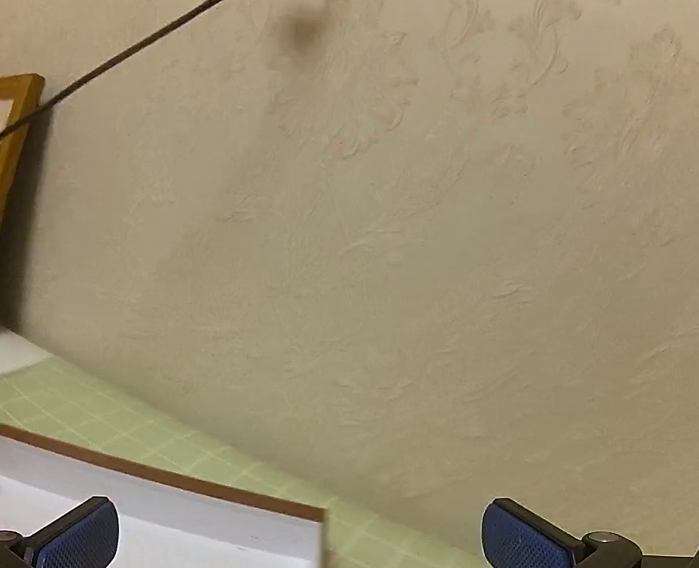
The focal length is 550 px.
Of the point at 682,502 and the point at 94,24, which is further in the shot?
the point at 94,24

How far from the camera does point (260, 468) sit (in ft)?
1.531

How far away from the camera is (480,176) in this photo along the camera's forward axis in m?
0.429

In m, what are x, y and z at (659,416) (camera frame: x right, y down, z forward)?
(0.242, 0.093, 0.375)

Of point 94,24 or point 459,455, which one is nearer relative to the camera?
point 459,455

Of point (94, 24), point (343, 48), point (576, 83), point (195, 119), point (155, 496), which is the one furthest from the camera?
point (94, 24)

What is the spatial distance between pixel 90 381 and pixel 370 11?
469 millimetres

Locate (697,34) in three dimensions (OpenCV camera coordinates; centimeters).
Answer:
(27.7, -20.9, 34.9)

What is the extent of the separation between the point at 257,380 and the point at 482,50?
0.359 meters

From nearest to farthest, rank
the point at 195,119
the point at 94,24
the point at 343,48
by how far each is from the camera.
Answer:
the point at 343,48, the point at 195,119, the point at 94,24

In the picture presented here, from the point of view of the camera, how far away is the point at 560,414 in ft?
1.337

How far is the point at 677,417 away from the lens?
0.369m

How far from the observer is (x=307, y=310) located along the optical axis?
1.619 ft

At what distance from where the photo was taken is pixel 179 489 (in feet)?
1.152

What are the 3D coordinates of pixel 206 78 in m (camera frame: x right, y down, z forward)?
(-0.140, -0.213, 0.529)

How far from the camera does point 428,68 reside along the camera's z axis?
17.36 inches

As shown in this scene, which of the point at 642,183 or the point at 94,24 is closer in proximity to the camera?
the point at 642,183

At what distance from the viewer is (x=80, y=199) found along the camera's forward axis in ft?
1.995

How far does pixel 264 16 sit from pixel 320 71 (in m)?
0.093

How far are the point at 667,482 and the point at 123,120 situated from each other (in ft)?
2.102

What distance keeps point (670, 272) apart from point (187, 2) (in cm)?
53.0

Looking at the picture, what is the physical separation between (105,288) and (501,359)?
17.14 inches

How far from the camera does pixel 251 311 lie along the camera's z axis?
1.695ft
